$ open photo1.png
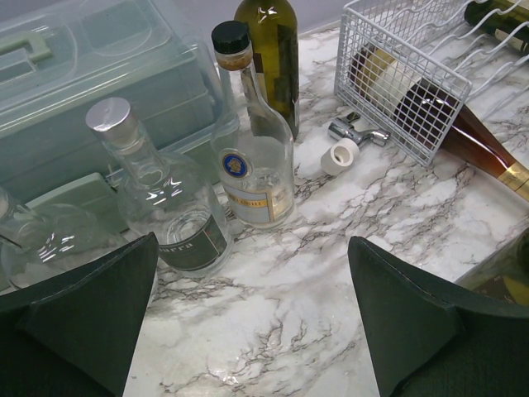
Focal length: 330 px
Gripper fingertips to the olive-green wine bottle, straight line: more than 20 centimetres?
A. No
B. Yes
B. Yes
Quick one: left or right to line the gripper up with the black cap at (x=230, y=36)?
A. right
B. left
B. left
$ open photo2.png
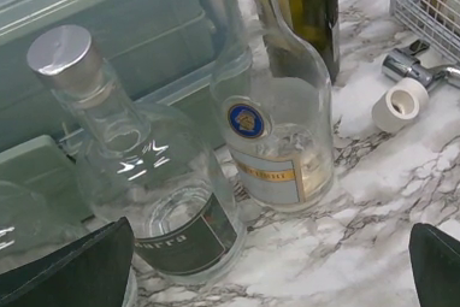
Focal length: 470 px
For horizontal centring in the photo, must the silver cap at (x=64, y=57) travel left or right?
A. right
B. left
A. right
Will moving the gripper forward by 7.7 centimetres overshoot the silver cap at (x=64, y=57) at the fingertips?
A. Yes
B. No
B. No
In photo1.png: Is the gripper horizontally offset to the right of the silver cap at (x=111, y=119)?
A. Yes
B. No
A. Yes
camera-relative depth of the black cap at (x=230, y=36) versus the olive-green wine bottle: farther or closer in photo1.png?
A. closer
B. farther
A. closer
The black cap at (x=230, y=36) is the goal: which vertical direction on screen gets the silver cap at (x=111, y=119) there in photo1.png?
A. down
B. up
B. up
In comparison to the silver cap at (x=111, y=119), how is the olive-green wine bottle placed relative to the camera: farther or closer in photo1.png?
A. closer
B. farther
B. farther
